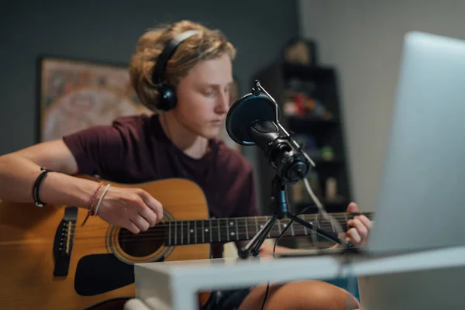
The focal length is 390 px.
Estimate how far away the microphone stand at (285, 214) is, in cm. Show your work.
Edge pixels: (244, 245), (348, 245)
Actual size across the line of sight ≈ 17.6 cm
Size in pixels = 348 - 244 = 104 px
Depth = focal length × actual size / size in pixels = 390 × 17.6 / 104 = 66.0 cm
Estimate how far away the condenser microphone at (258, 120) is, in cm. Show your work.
Edge pixels: (236, 100), (304, 177)
Actual size across the line of sight ≈ 18.7 cm
Size in pixels = √((304 - 236)² + (177 - 100)²) = 103 px
Depth = focal length × actual size / size in pixels = 390 × 18.7 / 103 = 70.8 cm
